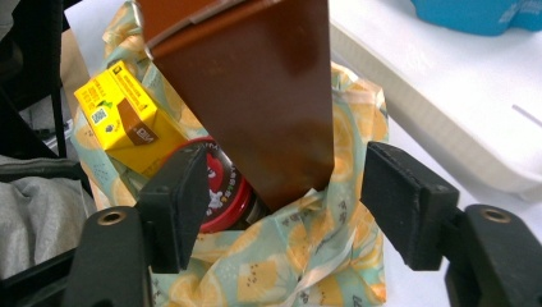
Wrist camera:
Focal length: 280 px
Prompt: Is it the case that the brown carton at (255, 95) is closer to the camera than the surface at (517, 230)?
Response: No.

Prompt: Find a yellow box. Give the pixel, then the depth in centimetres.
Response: (122, 108), 18 cm

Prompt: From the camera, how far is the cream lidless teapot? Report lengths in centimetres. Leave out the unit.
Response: No cream lidless teapot visible.

